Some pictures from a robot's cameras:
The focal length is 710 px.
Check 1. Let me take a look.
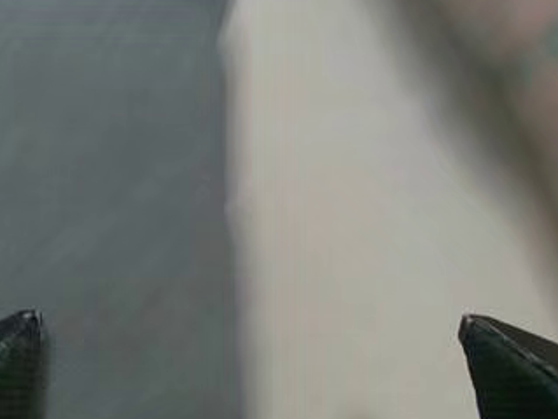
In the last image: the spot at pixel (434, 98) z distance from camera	30.0 cm.
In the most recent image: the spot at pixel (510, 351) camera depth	10.0 cm.
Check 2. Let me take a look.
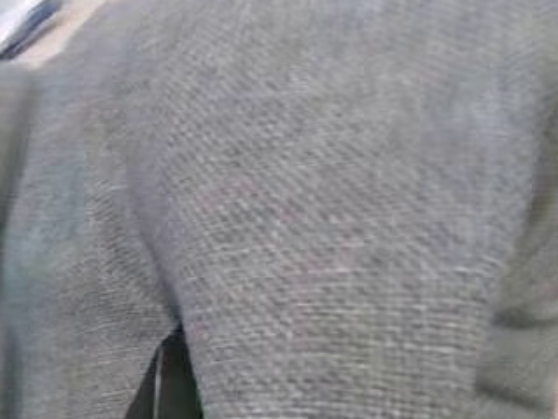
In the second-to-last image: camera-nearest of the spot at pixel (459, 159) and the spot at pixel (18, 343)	The spot at pixel (18, 343).
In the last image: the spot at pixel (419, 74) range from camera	8.7 cm.
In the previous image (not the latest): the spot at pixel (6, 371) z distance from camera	8.7 cm.
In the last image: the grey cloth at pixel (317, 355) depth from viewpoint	7.0 cm.
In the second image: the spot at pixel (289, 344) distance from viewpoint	7.1 cm.
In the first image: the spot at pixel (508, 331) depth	10.7 cm.
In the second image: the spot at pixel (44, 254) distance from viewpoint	12.7 cm.
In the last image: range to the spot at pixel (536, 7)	9.4 cm.
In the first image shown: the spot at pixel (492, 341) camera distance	10.6 cm.
